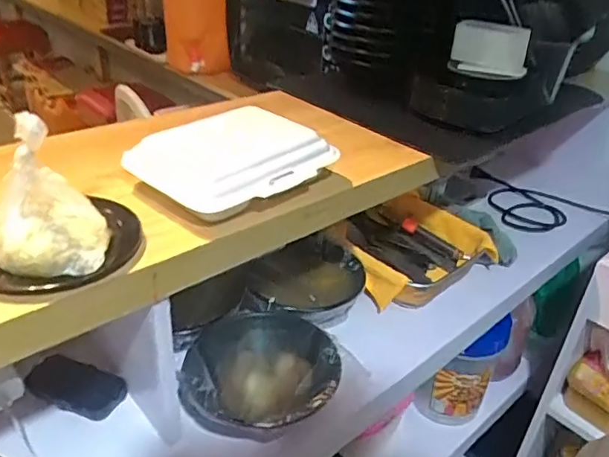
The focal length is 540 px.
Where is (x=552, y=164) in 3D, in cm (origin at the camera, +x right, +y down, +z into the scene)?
(55.3, -14.3, 118.4)

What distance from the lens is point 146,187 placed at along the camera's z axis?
0.519 meters

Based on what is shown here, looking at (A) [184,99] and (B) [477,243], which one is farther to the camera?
(A) [184,99]

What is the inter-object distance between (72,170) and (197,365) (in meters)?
0.256

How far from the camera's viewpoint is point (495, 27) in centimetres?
72.2

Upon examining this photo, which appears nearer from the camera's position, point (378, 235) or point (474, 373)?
point (378, 235)

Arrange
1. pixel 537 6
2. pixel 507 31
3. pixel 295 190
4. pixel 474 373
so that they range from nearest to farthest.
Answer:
pixel 295 190 < pixel 507 31 < pixel 537 6 < pixel 474 373

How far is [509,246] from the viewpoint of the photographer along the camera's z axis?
0.876 metres

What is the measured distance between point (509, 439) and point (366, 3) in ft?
3.420

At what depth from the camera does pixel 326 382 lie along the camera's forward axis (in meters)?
0.575

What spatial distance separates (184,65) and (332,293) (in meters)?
1.003

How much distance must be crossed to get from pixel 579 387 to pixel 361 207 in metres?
0.659

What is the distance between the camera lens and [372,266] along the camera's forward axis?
0.781 m

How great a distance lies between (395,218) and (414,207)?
0.042 m

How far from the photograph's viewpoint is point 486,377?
100.3 centimetres

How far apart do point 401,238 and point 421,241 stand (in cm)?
3.3

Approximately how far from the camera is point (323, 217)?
0.595m

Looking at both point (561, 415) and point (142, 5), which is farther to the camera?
point (142, 5)

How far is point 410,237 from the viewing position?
89.8 cm

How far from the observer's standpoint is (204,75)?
1518 mm

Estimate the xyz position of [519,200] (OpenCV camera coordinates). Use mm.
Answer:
(447, -58, 1108)

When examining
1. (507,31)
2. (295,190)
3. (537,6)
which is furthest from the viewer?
(537,6)

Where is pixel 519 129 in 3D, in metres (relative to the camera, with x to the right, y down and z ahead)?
(0.344, -0.158, 0.853)
